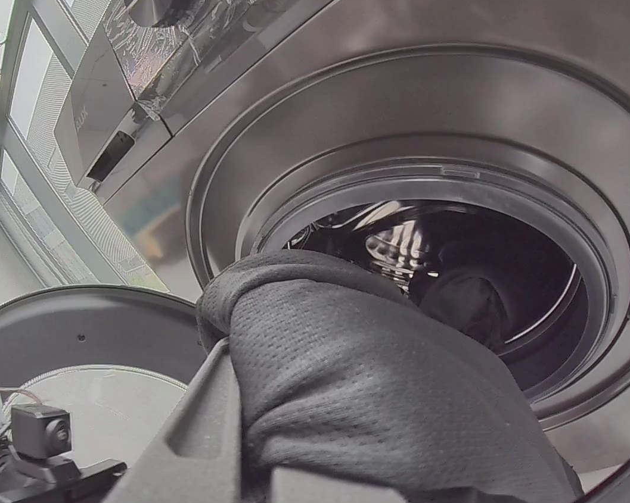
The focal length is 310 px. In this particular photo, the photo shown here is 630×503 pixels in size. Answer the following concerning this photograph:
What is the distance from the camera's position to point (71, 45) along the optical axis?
0.884m

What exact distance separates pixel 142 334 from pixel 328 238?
39.5cm

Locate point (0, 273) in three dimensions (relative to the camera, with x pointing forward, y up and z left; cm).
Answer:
(229.4, -46.2, 327.2)

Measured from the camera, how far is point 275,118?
17.9 cm

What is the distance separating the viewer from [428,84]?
14.1 cm

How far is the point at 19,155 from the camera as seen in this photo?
5.530 ft

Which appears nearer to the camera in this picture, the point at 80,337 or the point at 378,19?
the point at 378,19

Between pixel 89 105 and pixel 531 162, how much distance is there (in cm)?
34.7

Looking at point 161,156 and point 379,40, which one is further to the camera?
point 161,156

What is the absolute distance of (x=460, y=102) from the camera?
14.3cm

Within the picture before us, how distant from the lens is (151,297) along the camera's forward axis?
1.009 ft

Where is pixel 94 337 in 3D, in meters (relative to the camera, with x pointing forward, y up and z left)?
(0.268, -0.101, 0.217)

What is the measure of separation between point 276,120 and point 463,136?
111 millimetres

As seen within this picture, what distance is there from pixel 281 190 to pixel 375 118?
0.089 m

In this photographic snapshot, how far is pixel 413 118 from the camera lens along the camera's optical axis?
15.8 cm

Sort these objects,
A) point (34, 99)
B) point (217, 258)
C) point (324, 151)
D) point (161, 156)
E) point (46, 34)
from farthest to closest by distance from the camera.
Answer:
point (34, 99) > point (46, 34) > point (217, 258) > point (161, 156) > point (324, 151)

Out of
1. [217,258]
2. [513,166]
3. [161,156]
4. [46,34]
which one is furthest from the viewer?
[46,34]

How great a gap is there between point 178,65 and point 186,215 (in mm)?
145

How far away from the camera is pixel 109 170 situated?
27.1 centimetres

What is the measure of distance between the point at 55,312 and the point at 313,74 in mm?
319

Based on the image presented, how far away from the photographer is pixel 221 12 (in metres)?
0.129

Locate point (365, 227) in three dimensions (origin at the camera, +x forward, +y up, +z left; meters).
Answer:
(0.588, 0.044, -0.095)
